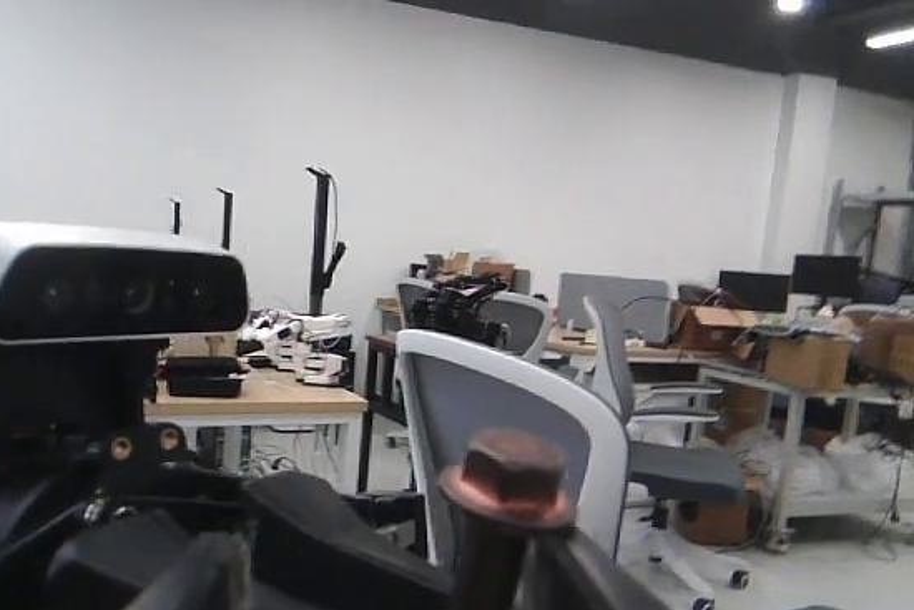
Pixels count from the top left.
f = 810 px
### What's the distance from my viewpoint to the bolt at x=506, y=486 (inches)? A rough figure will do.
4 inches

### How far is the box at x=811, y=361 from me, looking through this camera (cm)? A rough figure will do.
328 centimetres

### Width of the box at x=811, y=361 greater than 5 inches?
yes

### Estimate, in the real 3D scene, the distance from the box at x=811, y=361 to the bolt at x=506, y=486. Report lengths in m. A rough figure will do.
3.59 metres

